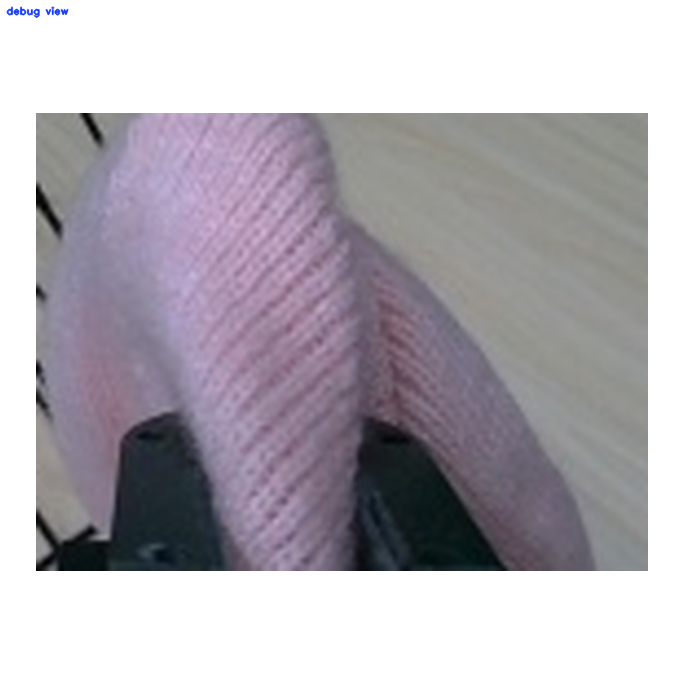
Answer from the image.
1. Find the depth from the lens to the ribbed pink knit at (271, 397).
0.093 metres
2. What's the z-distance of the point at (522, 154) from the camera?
0.485 metres
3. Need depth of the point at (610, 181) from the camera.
0.472 metres
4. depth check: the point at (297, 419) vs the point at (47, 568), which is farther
the point at (47, 568)
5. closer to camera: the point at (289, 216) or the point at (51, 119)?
the point at (289, 216)
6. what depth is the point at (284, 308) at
0.095 metres
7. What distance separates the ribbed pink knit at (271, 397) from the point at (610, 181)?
0.407 metres
